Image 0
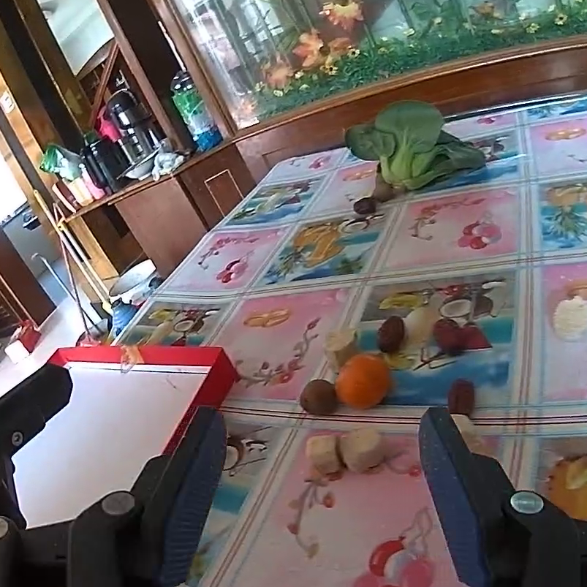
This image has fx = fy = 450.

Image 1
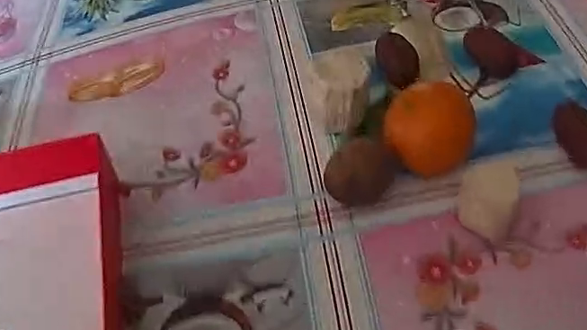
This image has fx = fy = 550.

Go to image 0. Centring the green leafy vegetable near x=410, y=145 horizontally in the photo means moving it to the left.
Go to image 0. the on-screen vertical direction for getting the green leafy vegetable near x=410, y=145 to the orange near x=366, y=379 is down
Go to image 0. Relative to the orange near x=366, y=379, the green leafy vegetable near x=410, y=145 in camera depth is farther.
